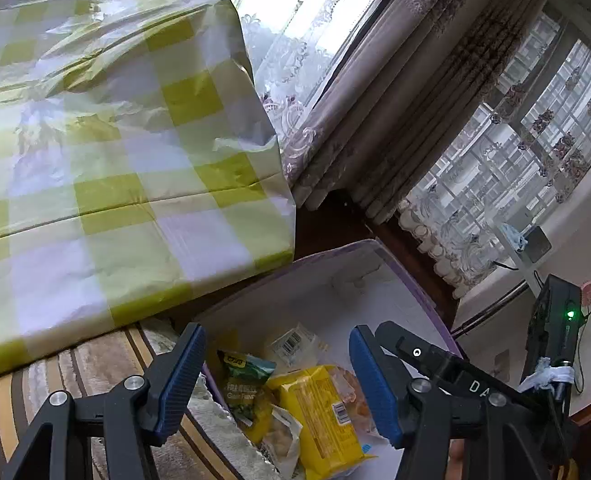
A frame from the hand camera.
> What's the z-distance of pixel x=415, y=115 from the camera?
1307 mm.
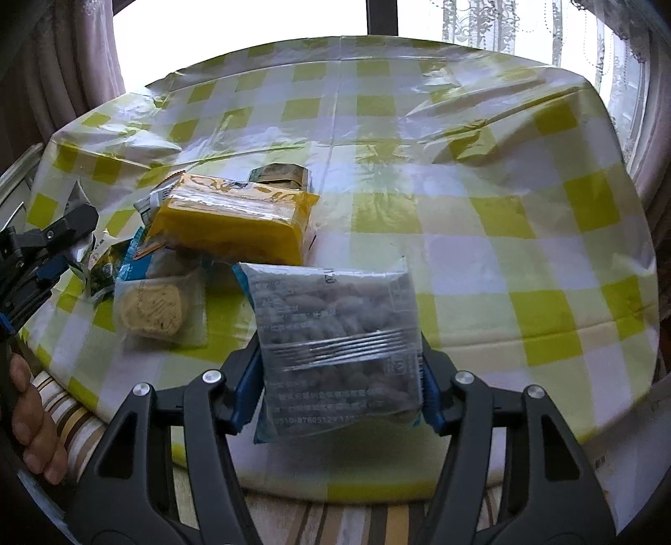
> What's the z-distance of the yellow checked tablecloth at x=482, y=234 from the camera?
189 mm.
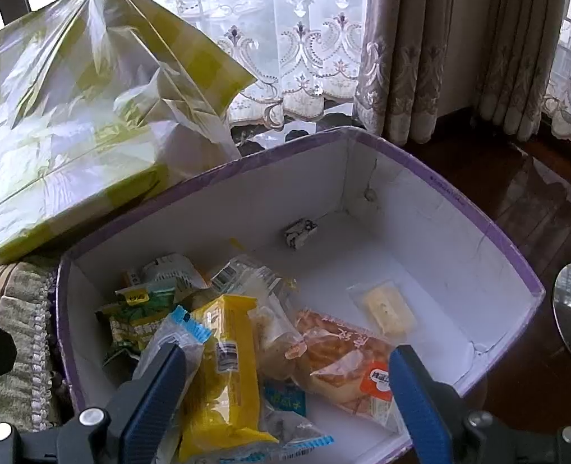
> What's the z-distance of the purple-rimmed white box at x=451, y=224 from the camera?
276 mm.
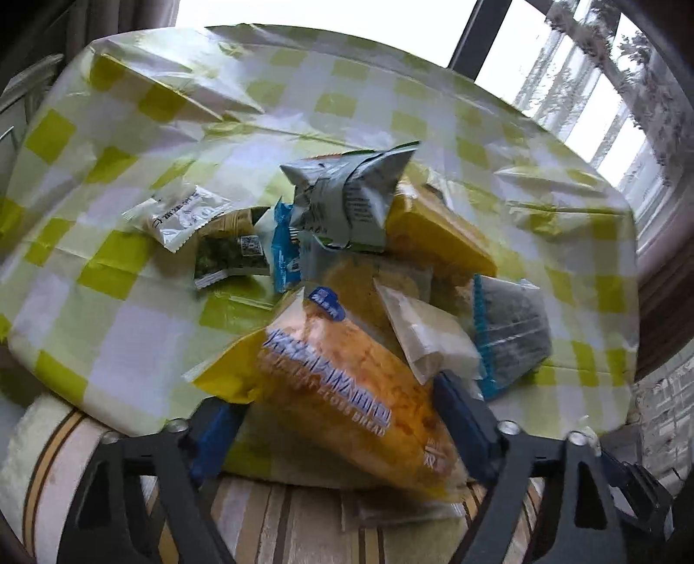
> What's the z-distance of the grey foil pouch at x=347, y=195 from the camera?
127 mm.
